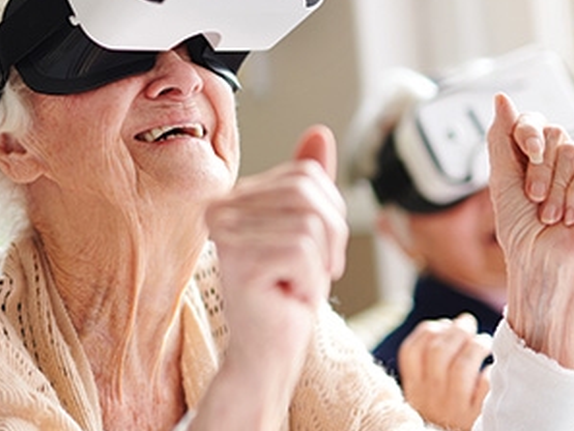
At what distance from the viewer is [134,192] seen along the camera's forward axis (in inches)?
49.8

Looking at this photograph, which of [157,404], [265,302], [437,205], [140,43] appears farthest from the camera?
[437,205]

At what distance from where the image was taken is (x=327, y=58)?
2956mm

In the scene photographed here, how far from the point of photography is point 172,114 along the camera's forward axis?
125 centimetres

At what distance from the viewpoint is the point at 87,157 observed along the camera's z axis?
127cm

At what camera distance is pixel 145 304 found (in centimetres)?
134

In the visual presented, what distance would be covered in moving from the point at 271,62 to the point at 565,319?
6.16 ft

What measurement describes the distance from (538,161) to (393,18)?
1811 mm

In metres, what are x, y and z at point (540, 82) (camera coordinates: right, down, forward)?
(0.38, -0.20, 2.18)

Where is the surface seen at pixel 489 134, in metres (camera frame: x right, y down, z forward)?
(0.18, -0.07, 1.27)

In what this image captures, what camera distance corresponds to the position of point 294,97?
119 inches

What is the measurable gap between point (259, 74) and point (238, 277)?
2.18 metres

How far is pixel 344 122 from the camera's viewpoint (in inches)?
116

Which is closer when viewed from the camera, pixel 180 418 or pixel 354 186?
pixel 180 418

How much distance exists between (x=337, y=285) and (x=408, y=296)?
0.73 ft

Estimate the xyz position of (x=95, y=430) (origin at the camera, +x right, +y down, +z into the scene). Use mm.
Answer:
(-169, 190, 1259)

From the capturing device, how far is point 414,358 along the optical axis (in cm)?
171

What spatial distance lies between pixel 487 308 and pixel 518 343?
966 millimetres

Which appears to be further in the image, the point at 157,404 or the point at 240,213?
the point at 157,404

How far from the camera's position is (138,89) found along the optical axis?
1254 millimetres

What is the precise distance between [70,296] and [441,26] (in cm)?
186

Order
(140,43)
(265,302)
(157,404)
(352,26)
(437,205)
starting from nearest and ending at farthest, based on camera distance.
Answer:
1. (265,302)
2. (140,43)
3. (157,404)
4. (437,205)
5. (352,26)

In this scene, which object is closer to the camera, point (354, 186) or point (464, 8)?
point (354, 186)
